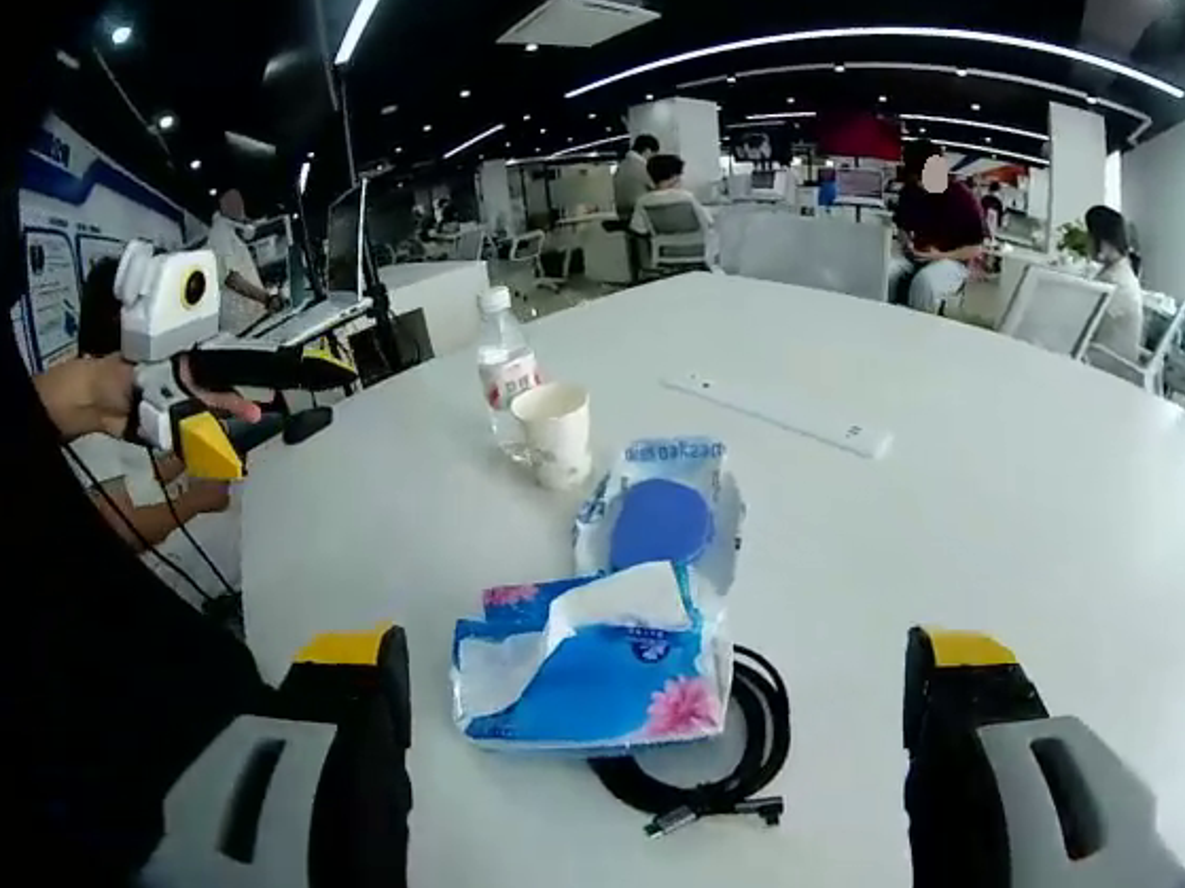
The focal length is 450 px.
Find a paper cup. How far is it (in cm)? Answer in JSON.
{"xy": [554, 448], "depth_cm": 38.3}
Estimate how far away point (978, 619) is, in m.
0.237
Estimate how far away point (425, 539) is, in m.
0.365
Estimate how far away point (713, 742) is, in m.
0.204
